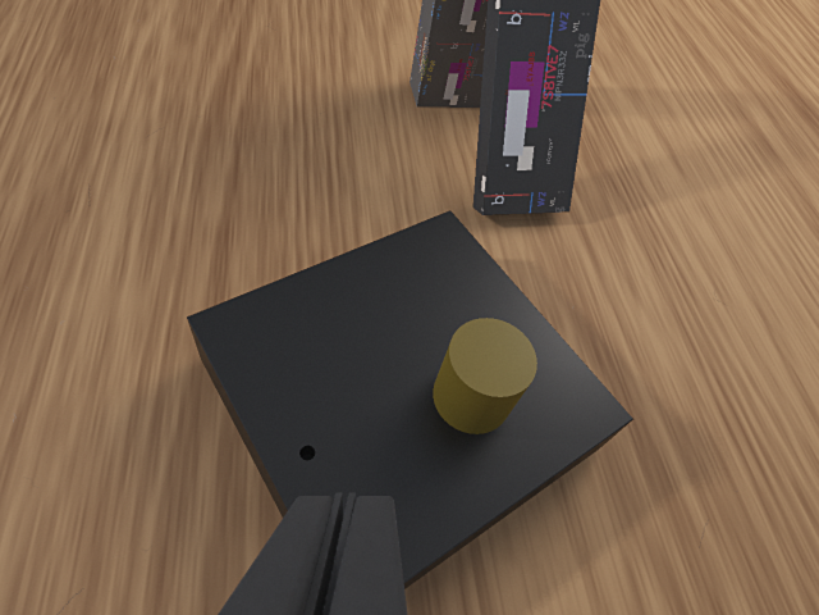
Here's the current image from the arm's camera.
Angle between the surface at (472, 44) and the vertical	0°
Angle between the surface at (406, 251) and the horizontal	0°
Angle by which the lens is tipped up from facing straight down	35°
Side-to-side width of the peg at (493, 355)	35mm
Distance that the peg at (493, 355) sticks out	36mm
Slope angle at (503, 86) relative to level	59°
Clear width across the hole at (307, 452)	6mm
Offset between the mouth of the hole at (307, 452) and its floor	10mm
